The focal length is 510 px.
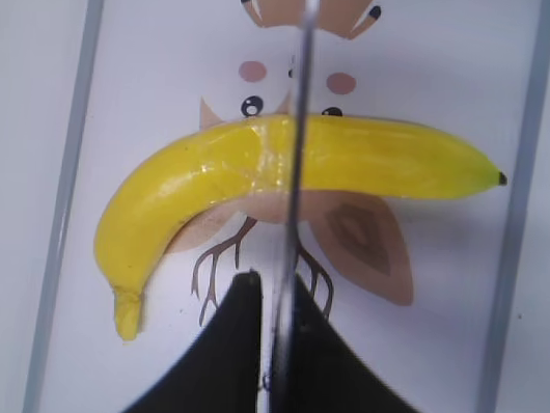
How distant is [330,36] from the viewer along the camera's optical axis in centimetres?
24.3

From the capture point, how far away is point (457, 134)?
24.4cm

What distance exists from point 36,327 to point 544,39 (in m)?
0.282

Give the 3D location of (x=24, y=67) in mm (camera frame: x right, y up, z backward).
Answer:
(-128, 71, -255)

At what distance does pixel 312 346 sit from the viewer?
3.43 inches

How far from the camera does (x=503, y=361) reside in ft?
0.828

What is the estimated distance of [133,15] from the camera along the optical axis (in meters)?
0.247

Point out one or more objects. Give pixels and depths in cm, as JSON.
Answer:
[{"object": "blade", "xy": [297, 132], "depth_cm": 21.3}]

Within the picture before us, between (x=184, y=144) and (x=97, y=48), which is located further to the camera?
(x=97, y=48)

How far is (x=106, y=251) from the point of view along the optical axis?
0.227 m

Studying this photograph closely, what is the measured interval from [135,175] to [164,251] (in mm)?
48

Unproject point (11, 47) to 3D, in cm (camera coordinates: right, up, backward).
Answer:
(-13.4, 8.1, -25.4)

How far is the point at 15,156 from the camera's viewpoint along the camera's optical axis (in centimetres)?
25.8

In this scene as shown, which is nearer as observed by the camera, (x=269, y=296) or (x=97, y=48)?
(x=269, y=296)

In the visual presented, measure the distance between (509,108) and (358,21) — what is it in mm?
82

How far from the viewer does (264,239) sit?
248 millimetres

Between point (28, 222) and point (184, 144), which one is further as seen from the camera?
point (28, 222)
